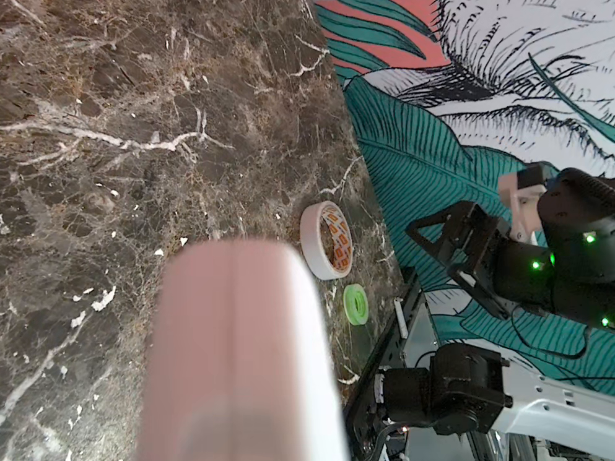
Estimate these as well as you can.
How far is the surface at (595, 138) located from the surface at (220, 263)?
Answer: 74.0cm
How far is the surface at (362, 418) located from the surface at (422, 227)?
Answer: 22.7cm
How far is the surface at (586, 20) located from the surface at (571, 400)?
Answer: 48.1cm
Which is farther from the spot the photo was taken from, the surface at (595, 138) or the surface at (571, 400)?
Answer: the surface at (595, 138)
What's the distance from my viewpoint to the surface at (422, 227)?
Answer: 50.6cm
What distance is the surface at (220, 263) from the camera at?
Answer: 8.7cm
camera to the surface at (362, 418) distance pls
Answer: 52.1cm
